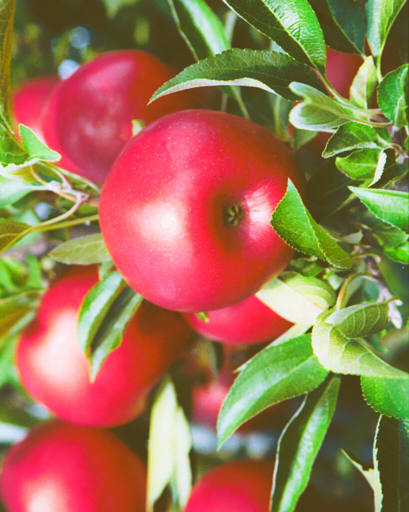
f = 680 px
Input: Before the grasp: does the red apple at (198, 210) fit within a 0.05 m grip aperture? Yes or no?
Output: no
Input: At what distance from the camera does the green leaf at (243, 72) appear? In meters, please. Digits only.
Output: 0.249
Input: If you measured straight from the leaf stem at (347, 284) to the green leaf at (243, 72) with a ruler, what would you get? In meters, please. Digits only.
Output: 0.096
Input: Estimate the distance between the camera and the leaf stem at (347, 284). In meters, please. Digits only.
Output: 0.281
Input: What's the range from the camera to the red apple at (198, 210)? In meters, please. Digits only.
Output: 0.253
